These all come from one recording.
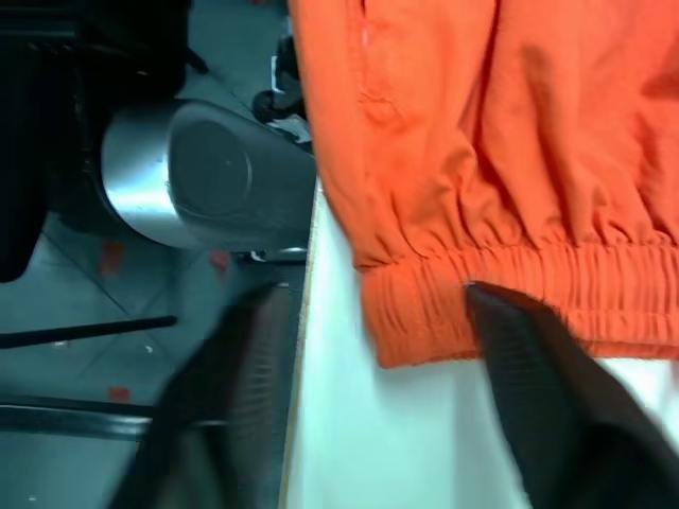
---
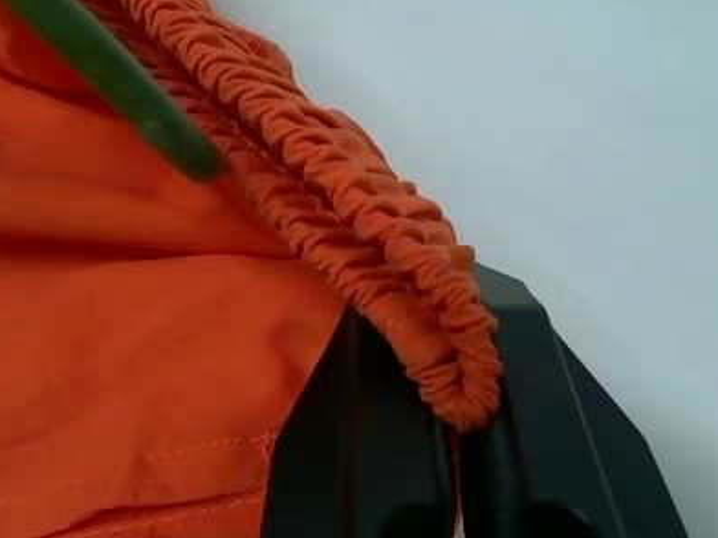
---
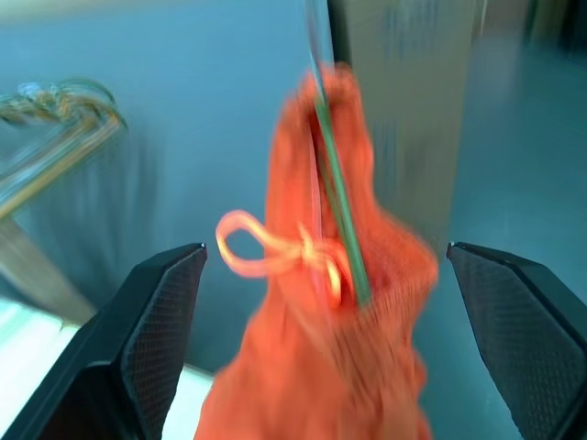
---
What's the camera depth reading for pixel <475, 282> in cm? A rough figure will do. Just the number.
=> 9
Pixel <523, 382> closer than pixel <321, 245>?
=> yes
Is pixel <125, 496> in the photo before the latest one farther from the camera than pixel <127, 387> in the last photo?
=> yes
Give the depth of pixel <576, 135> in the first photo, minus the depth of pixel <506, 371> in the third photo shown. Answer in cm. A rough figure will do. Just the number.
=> 3
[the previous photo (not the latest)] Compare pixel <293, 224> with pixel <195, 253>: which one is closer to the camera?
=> pixel <293, 224>
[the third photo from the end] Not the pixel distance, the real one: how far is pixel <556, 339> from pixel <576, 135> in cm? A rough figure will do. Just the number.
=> 7
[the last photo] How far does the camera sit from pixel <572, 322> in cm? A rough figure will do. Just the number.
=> 6
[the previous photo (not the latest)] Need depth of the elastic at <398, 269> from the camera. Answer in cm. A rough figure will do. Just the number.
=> 7
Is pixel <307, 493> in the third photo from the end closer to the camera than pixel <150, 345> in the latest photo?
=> no
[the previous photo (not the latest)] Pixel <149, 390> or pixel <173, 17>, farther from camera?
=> pixel <149, 390>
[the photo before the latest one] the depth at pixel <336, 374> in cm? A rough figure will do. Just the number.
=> 7
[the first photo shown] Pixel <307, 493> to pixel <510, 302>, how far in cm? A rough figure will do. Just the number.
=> 8
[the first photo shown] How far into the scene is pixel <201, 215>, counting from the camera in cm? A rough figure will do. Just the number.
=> 25
